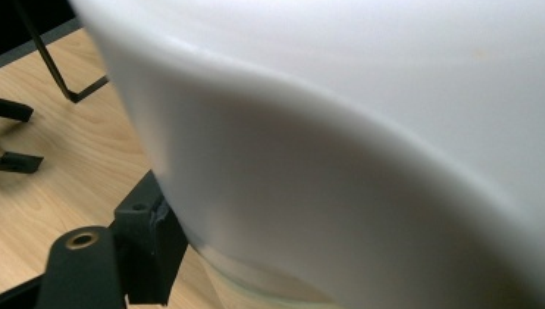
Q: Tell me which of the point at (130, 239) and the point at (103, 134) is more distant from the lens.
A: point at (103, 134)
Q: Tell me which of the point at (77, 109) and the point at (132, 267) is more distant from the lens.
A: point at (77, 109)
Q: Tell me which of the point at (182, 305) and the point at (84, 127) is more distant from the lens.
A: point at (84, 127)
